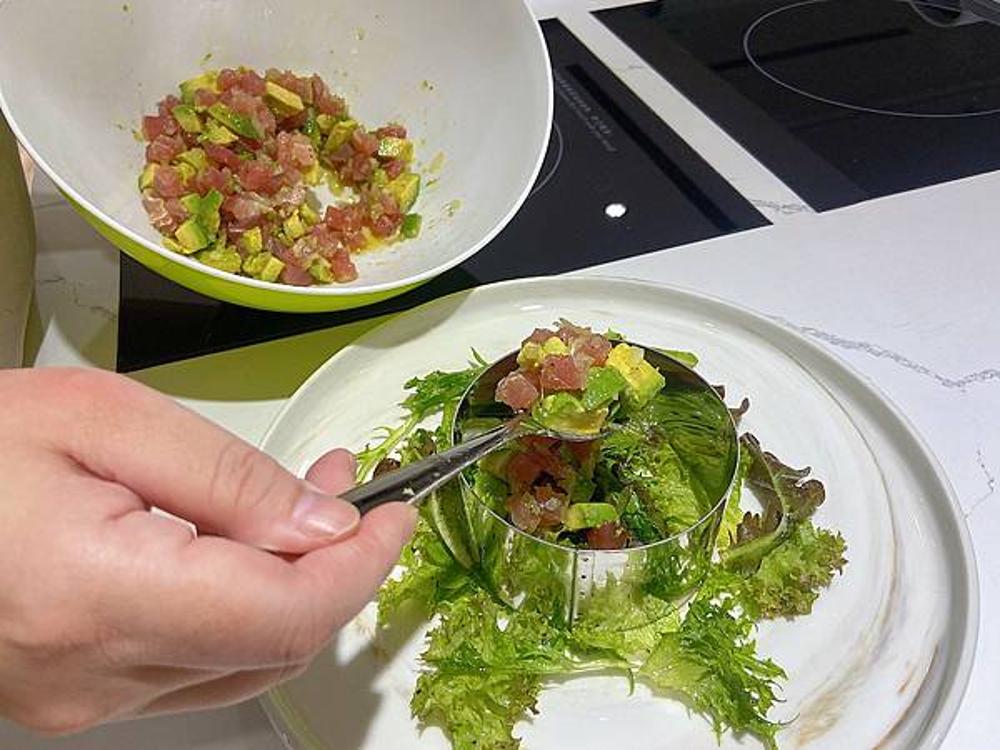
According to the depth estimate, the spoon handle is 424 mm from the camera.
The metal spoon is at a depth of 472 mm.
